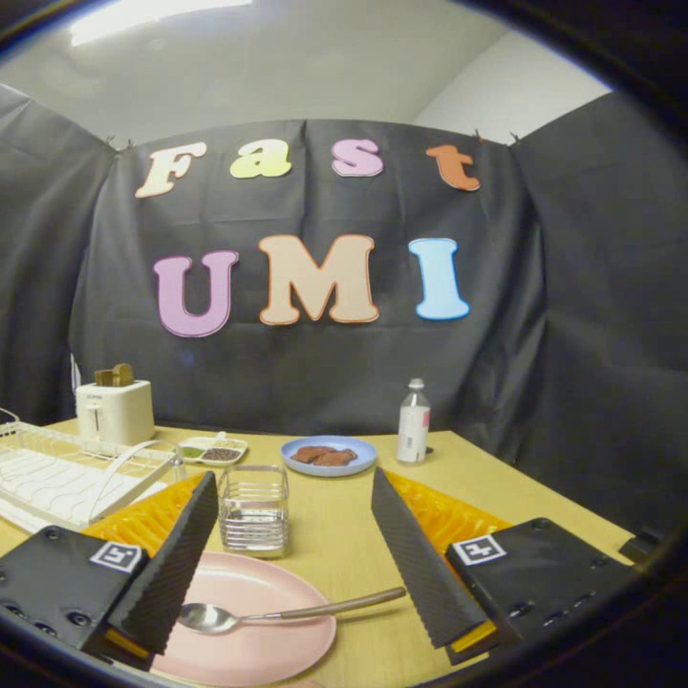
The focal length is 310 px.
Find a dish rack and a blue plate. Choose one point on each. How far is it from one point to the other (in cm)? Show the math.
Dish rack: at (50, 479), depth ≈ 36.1 cm
Blue plate: at (326, 440), depth ≈ 69.2 cm
Difference across the image ≈ 48.3 cm
Depth difference = 69.2 - 36.1 = 33.1 cm
Straight-line distance = √(difference across the image² + depth difference²) = √(48.3² + 33.1²) = 58.6 cm
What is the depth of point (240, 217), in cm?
100.2
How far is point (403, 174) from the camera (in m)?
0.902
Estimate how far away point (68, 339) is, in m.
0.980
